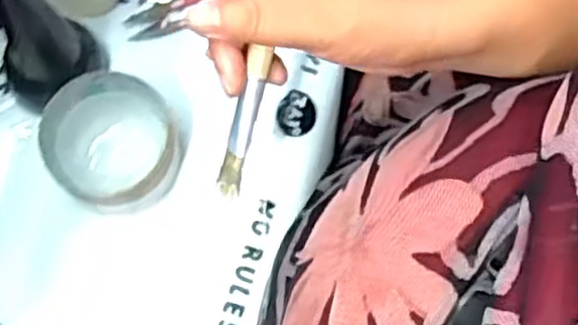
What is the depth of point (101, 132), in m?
0.461
